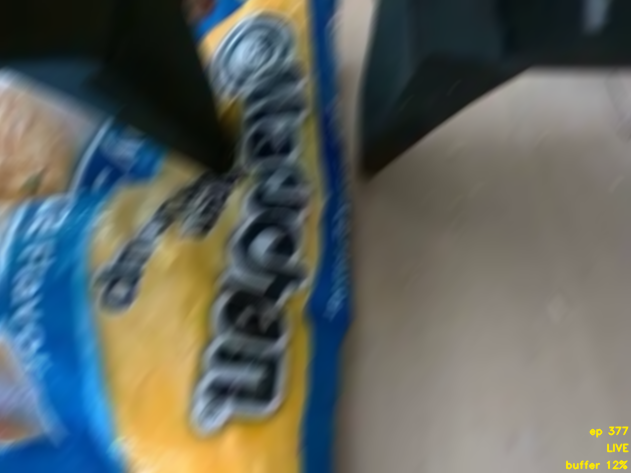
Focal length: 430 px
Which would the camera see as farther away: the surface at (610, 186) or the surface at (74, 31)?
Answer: the surface at (610, 186)
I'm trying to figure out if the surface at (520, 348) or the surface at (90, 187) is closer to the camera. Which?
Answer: the surface at (520, 348)
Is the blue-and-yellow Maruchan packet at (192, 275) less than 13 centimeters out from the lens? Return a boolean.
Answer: true
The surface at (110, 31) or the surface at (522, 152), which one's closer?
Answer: the surface at (110, 31)
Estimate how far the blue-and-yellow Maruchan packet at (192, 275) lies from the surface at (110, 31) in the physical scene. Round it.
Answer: 4 centimeters
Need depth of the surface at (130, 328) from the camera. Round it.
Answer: 8 centimeters
